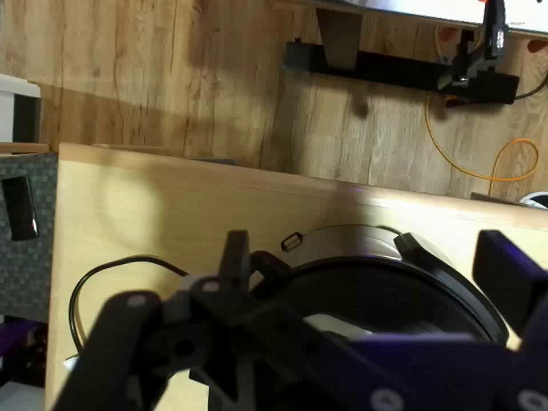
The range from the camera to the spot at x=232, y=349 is 0.3 feet.
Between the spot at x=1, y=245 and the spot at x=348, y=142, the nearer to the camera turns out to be the spot at x=1, y=245.
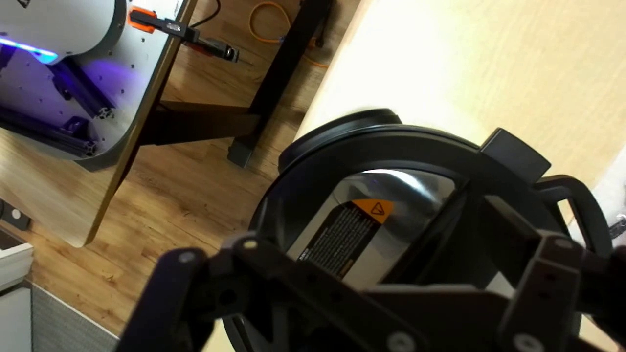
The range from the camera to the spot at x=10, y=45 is 1.8 feet.
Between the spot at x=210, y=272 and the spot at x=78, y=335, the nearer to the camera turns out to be the spot at x=210, y=272.
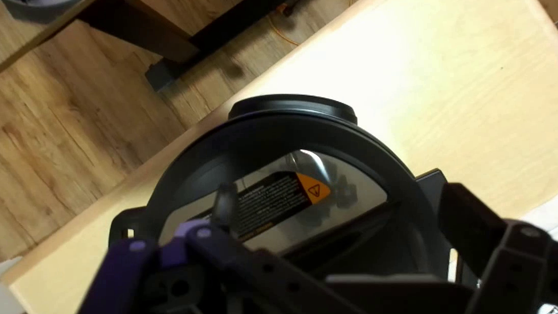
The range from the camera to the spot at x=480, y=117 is 1.8 feet.
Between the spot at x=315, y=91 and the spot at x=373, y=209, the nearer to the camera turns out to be the spot at x=373, y=209.
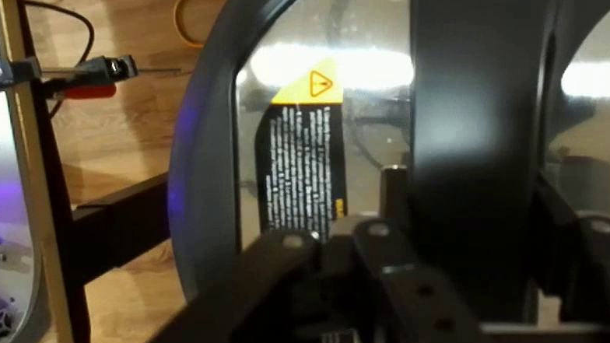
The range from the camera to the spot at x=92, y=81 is 1.9 feet.
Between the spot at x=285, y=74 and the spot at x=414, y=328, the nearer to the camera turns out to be the spot at x=414, y=328.
